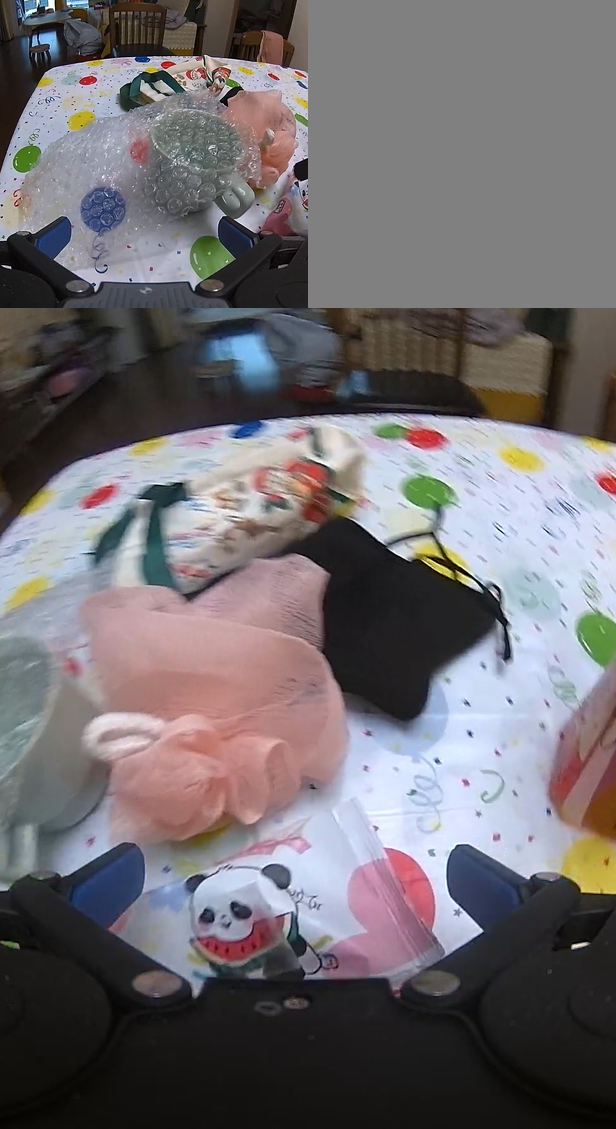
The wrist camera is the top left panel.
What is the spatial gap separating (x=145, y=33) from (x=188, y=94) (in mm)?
1701

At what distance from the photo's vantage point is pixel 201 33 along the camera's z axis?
6.352 ft

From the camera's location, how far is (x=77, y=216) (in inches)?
8.41

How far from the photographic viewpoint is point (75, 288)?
0.06 m

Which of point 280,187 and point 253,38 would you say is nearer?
point 280,187

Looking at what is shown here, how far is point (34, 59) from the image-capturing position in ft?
8.35

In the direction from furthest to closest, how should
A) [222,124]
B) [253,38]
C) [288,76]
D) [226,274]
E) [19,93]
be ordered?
[19,93], [253,38], [288,76], [222,124], [226,274]

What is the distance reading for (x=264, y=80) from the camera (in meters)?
0.53

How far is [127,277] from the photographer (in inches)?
6.88

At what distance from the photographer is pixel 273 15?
249.8 cm

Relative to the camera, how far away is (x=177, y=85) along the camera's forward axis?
33.4 centimetres

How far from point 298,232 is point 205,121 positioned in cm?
14.3

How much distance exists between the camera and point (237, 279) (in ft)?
0.20

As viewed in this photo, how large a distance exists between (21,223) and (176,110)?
19.6 cm

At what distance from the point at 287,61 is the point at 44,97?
1.38 m

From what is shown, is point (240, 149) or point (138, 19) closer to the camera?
point (240, 149)

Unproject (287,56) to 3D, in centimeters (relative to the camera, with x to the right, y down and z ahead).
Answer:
(81.9, -60.0, 113.8)

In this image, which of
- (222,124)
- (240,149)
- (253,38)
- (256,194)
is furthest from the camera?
(253,38)

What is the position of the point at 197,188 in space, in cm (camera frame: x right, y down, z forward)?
(3.4, 2.7, 17.3)

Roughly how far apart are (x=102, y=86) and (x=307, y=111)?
1.506 ft

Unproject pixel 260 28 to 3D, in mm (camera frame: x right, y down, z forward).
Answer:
(1726, -2042, 3017)

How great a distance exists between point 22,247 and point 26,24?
3426 millimetres

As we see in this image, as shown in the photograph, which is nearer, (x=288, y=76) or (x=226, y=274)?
(x=226, y=274)
